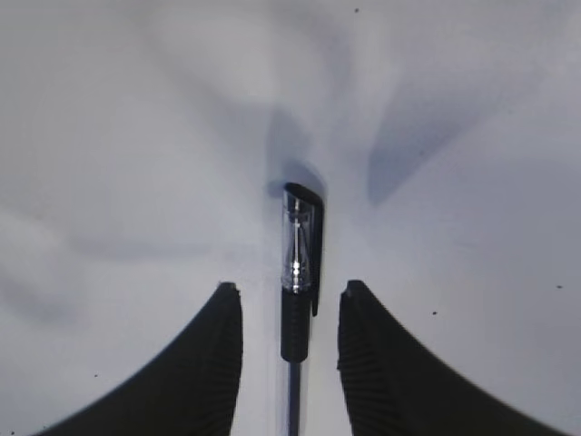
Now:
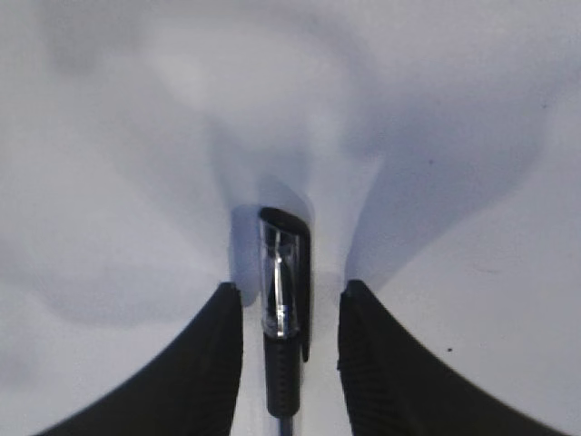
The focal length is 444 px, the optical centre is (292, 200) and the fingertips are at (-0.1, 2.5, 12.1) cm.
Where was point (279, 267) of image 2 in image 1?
[297, 231]
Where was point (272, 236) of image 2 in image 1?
[293, 205]
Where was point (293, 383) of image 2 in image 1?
[304, 332]
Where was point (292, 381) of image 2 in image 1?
[303, 329]
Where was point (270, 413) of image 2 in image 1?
[282, 357]
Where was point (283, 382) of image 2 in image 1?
[296, 329]
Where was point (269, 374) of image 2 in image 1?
[284, 322]
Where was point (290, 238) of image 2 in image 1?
[308, 207]
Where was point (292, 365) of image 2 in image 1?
[304, 315]
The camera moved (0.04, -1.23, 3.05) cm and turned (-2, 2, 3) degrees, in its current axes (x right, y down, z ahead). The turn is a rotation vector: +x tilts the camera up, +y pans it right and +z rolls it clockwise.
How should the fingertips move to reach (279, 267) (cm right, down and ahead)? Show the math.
Match in image 1: (297, 231)
Lens distortion: small
Corrected for the turn = (297, 231) rotated by (2, -2, -3) degrees = (283, 216)
Disparity in y = 216 − 267 = -51 px
Pixels from centre = 216 − 200 = 16 px
Depth = (focal length × move down − pixels from centre × move ahead) / disparity = (444 × (-1.23) − 16 × 3.05) / (-51) = (-546.12 − 48.8) / (-51) = -594.92 / (-51) = 11.7 cm
Right of the camera = (x − centre x) × depth / focal length = (279 − 292) × 11.7 / 444 = -0.3 cm
Down from the camera = (y − centre y) × depth / focal length = (267 − 200) × 11.7 / 444 = 1.8 cm
From the fingertips = (right, down, depth) − fingertips = (-0.3, 1.8, 11.7) − (-0.1, 2.5, 12.1) = (-0.2, -0.7, -0.4) cm
Between the fingers? yes
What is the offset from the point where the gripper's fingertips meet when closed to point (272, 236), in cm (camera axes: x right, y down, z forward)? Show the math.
Match in image 1: (293, 205)
Lens distortion: small
Corrected for the turn = (293, 205) rotated by (2, -2, -3) degrees = (277, 190)
Disparity in y = 190 − 236 = -46 px
Pixels from centre = 190 − 200 = -10 px
Depth = (focal length × move down − pixels from centre × move ahead) / disparity = (444 × (-1.23) − (-10) × 3.05) / (-46) = (-546.12 − (-30.5)) / (-46) = -515.62 / (-46) = 11.2 cm
Right of the camera = (x − centre x) × depth / focal length = (272 − 292) × 11.2 / 444 = -0.5 cm
Down from the camera = (y − centre y) × depth / focal length = (236 − 200) × 11.2 / 444 = 0.9 cm
From the fingertips = (right, down, depth) − fingertips = (-0.5, 0.9, 11.2) − (-0.1, 2.5, 12.1) = (-0.4, -1.6, -0.9) cm
Between the fingers? no
